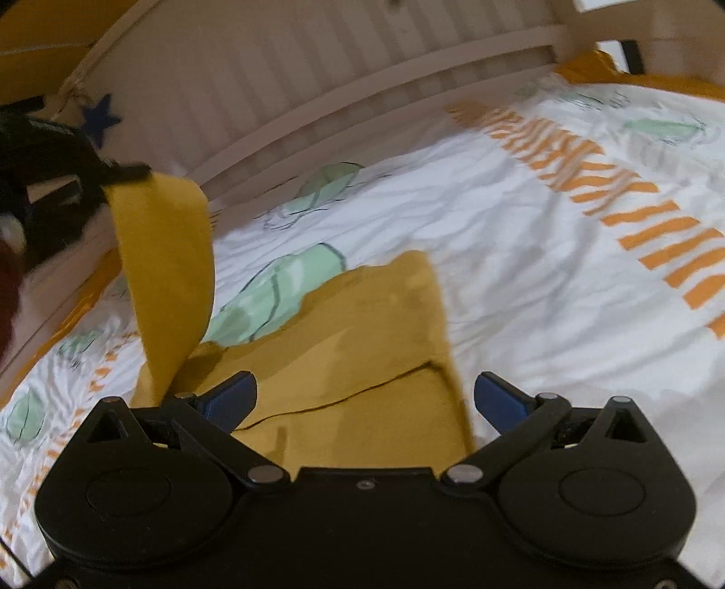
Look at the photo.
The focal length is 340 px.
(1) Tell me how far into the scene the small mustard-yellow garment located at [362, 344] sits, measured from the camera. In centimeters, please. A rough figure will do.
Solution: 24 centimeters.
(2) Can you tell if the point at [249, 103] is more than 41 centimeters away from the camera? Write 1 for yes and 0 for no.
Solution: 1
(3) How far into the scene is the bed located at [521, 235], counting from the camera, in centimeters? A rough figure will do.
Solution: 28 centimeters.
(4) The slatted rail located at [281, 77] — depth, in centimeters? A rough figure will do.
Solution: 91 centimeters.
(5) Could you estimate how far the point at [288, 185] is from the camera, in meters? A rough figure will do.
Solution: 0.93 meters.
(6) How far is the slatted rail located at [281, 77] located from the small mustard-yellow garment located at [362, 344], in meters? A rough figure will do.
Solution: 1.04 meters.
